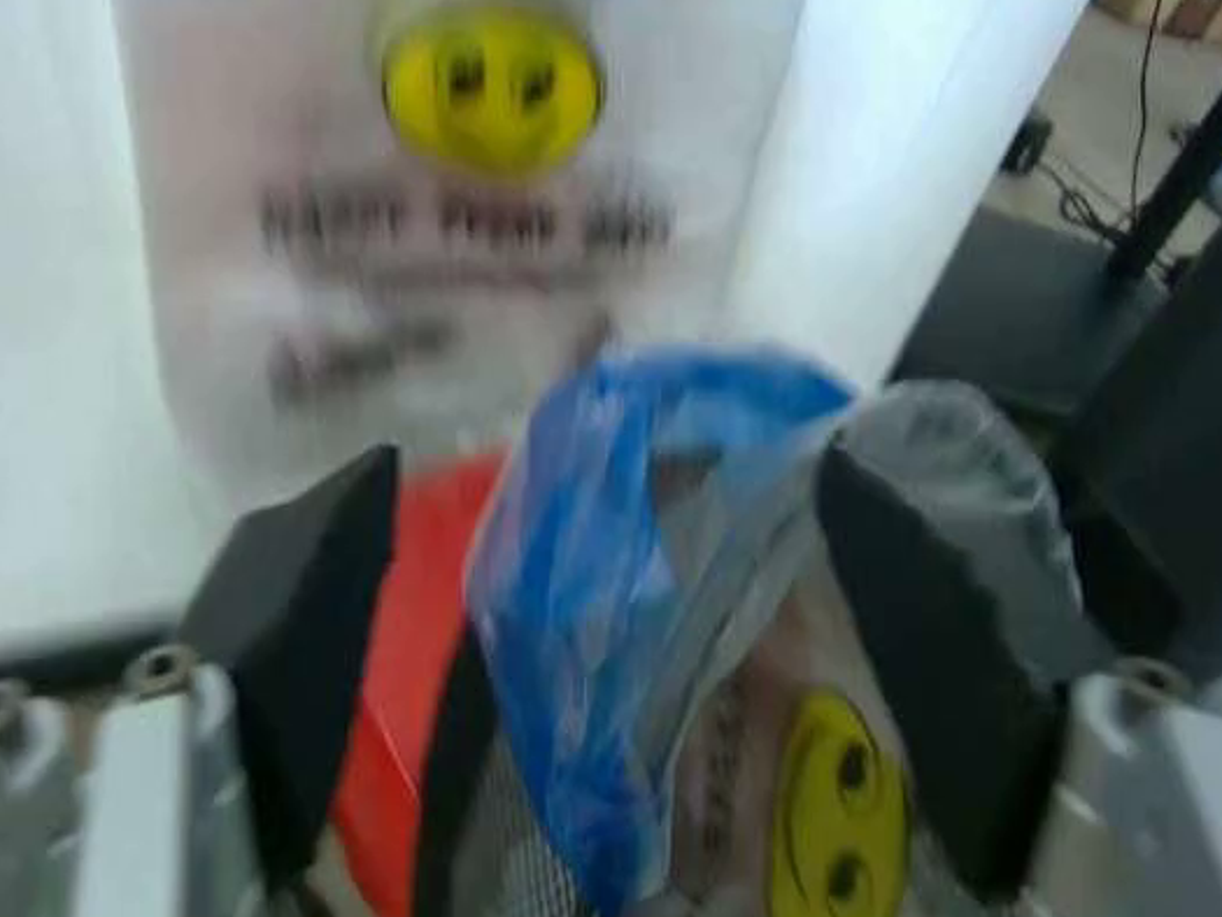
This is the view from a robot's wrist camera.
### What depth does the camera see the yellow smiley @ (x=489, y=84) at, in m? Answer in a sentence.
That's 0.350 metres.

### Tell me the actual length of the yellow smiley @ (x=489, y=84). (in m) Answer in a sentence.
I'd say 0.105 metres.

